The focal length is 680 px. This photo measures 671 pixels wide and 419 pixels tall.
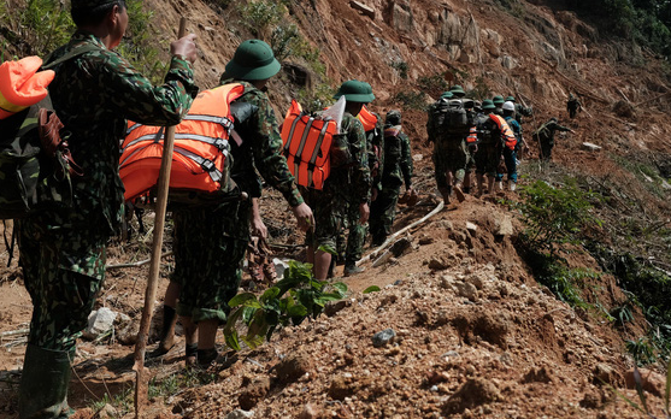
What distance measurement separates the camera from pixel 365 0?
85.1 ft

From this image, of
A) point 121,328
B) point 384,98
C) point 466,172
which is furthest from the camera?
point 384,98

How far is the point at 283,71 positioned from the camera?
13.2 m

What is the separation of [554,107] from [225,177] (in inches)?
1112

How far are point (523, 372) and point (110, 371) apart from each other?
260 cm

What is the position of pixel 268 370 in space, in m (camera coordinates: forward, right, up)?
(3.02, -0.30, -0.71)

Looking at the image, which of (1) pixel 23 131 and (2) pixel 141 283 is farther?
(2) pixel 141 283

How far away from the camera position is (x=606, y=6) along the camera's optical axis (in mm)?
41413

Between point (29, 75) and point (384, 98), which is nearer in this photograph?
point (29, 75)

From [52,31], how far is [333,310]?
5.25m

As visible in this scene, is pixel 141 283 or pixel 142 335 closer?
pixel 142 335

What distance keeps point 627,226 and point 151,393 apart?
21.9 ft

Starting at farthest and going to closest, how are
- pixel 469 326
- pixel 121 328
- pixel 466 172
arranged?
pixel 466 172 > pixel 121 328 > pixel 469 326

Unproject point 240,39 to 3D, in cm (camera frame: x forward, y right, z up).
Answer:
(1278, -180, 323)

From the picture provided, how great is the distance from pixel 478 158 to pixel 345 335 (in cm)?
755

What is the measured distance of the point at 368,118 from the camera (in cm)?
660

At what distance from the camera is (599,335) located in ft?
14.3

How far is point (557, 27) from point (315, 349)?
127ft

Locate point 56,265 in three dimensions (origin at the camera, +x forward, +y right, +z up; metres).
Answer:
(2.74, -1.13, -0.23)

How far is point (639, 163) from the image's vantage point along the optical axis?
20.6 meters

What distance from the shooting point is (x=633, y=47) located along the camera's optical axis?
1600 inches

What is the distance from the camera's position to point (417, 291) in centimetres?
330

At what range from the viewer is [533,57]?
1265 inches
